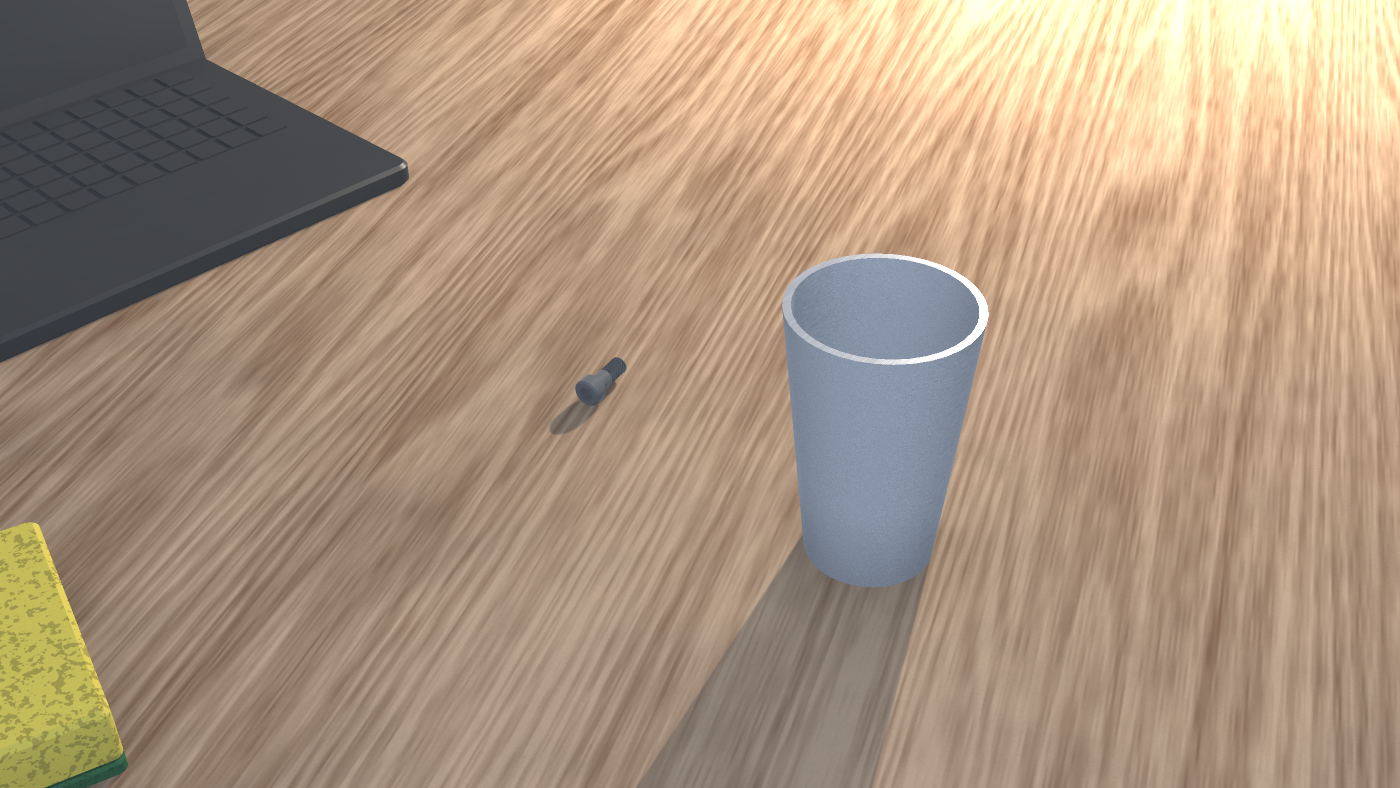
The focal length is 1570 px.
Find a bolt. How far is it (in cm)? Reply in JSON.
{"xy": [599, 382], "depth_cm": 67.6}
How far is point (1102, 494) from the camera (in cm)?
62.9
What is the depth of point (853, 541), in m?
0.572
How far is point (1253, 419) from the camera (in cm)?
66.8
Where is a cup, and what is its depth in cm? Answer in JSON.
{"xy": [878, 408], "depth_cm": 52.7}
